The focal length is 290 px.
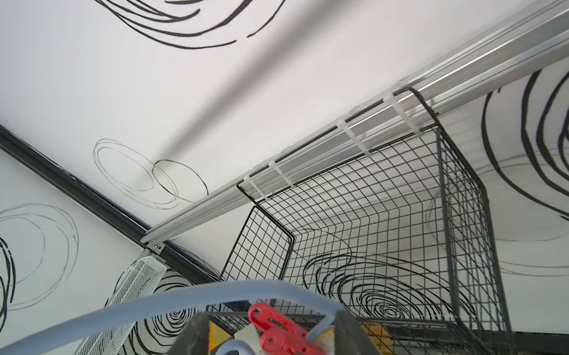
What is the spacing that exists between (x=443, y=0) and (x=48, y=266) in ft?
2.67

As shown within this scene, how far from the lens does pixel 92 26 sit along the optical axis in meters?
0.32

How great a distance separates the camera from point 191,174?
498 millimetres

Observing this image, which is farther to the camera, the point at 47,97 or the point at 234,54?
the point at 47,97

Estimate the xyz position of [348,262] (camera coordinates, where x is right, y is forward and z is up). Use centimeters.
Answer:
(11.4, 54.1, -14.0)

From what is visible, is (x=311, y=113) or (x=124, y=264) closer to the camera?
(x=311, y=113)

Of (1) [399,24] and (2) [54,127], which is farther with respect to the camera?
(2) [54,127]

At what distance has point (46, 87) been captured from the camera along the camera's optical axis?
0.44 meters

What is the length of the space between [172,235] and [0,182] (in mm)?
389

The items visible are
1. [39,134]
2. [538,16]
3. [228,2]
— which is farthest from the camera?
[39,134]

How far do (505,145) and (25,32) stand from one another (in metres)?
0.59

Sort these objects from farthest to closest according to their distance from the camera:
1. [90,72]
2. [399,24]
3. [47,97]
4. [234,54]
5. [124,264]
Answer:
1. [124,264]
2. [47,97]
3. [90,72]
4. [234,54]
5. [399,24]

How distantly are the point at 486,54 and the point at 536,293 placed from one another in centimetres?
35.7

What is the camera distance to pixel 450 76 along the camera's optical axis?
0.22 metres

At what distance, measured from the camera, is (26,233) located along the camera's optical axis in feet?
2.00

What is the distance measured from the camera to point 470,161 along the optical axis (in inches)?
12.46

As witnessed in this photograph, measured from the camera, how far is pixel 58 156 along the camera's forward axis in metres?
0.62

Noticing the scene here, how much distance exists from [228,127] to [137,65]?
13.3 centimetres

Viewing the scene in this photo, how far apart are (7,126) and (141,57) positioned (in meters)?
0.50

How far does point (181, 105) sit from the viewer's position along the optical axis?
0.38 metres

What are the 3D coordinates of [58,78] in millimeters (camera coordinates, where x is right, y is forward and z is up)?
(-346, 415, 142)

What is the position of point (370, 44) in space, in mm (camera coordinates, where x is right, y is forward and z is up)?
(74, 247, 108)

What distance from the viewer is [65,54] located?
371 mm
